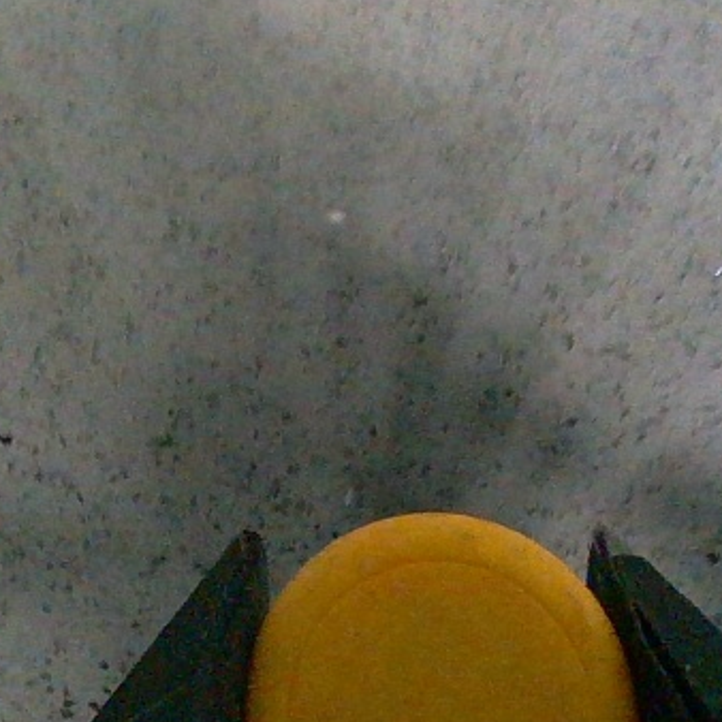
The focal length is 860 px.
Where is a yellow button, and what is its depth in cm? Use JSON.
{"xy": [445, 720], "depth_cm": 7.7}
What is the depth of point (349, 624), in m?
0.081
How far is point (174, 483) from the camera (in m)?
0.179
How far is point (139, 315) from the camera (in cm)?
19.9
